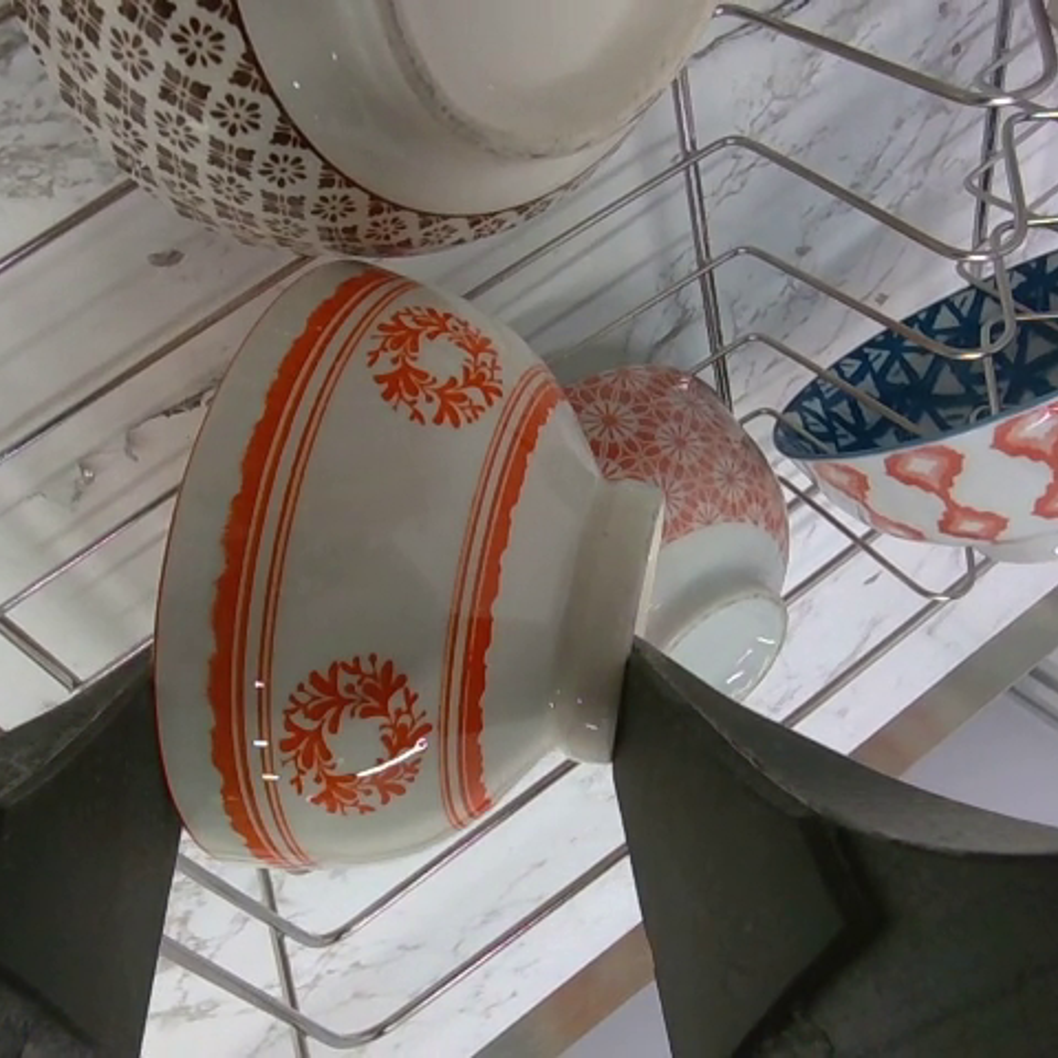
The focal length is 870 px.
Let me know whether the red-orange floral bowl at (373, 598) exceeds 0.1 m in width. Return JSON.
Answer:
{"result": false}
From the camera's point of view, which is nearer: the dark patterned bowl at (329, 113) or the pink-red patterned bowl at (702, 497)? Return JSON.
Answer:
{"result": "dark patterned bowl"}
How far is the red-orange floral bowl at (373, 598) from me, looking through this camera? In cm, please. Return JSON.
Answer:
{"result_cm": 11.3}
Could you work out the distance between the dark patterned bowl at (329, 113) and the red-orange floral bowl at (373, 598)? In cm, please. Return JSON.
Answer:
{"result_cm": 6.0}
